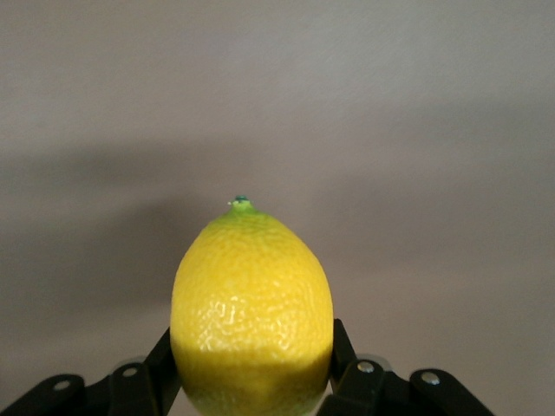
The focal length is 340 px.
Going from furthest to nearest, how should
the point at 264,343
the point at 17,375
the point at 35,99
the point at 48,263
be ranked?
the point at 17,375, the point at 48,263, the point at 35,99, the point at 264,343

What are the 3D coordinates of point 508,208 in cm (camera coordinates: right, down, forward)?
(20.0, -0.1, 29.1)

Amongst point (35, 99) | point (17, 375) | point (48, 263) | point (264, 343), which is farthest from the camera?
point (17, 375)

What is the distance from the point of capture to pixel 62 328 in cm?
26.4

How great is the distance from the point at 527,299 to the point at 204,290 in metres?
0.339

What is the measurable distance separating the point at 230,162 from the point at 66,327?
185 millimetres

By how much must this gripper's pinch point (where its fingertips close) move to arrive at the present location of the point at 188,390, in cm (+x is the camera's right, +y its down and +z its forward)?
(-2.3, 0.7, -4.2)

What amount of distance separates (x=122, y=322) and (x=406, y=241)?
24.4 cm

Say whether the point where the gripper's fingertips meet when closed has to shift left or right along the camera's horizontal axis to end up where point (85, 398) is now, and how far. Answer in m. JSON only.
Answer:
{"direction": "left", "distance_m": 0.050}

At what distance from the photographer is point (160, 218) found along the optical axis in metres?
0.251

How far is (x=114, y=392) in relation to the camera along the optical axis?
10.0 cm

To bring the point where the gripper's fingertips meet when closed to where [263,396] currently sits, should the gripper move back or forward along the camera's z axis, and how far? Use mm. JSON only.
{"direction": "back", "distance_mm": 52}

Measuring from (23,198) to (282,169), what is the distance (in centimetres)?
18.4

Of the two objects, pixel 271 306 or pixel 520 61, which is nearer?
pixel 271 306

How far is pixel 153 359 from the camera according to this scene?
12.1 cm

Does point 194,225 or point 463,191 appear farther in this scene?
point 463,191

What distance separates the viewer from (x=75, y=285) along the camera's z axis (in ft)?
0.839

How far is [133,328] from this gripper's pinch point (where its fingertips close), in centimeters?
15.7

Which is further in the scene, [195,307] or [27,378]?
[27,378]

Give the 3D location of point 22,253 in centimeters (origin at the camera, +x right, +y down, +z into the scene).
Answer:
(-18.8, 3.2, 24.4)

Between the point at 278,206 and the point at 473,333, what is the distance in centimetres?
23.3

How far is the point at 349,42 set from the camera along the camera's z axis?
236 mm

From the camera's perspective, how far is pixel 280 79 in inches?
9.30

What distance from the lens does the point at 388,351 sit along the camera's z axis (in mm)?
314

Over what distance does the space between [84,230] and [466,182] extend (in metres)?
0.304

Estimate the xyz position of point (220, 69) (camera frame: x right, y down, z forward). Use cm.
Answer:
(-4.0, -9.6, 22.9)

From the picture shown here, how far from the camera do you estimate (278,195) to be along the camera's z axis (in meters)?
0.259
